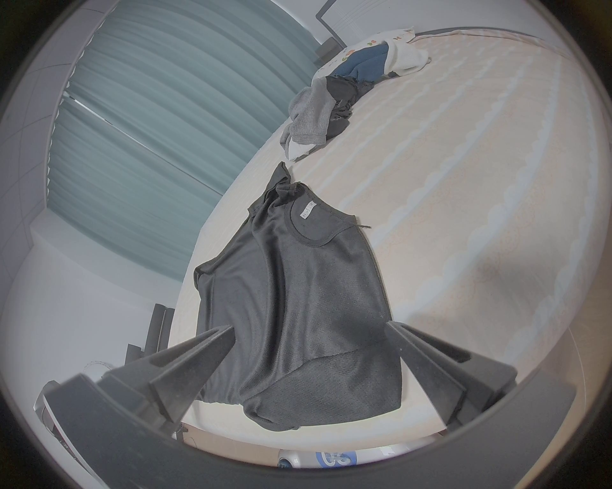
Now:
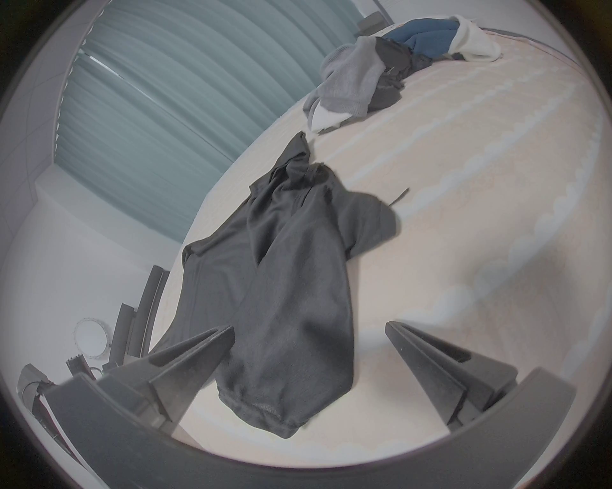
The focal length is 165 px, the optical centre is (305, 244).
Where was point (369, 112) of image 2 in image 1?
[327, 139]
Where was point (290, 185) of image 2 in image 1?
[280, 201]
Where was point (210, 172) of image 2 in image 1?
[201, 207]
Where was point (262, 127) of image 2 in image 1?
[244, 160]
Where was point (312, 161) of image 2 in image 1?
[292, 182]
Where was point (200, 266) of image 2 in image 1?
[213, 281]
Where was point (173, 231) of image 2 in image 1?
[171, 270]
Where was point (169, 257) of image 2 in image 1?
[171, 294]
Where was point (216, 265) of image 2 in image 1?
[229, 273]
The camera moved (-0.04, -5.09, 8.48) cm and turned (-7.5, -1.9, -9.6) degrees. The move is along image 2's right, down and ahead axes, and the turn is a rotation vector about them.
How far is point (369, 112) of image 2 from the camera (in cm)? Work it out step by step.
Same point in image 1: (327, 139)
Lens distortion: too large to triangulate
Depth: about 21.9 cm
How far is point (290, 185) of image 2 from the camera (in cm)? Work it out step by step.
Same point in image 1: (280, 201)
Lens distortion: small
Without the rotation = (280, 201) rotated by (7.5, 1.9, 9.6) degrees = (294, 174)
Parallax in y = 174 - 185 = -11 px
Pixels from centre = 174 - 244 = -70 px
Depth = (focal length * move down - pixels from centre * move ahead) / parallax = (165 * (-5.09) - (-70) * 8.48) / (-11) = (-839.85 - (-593.6)) / (-11) = -246.25 / (-11) = 22.4 cm
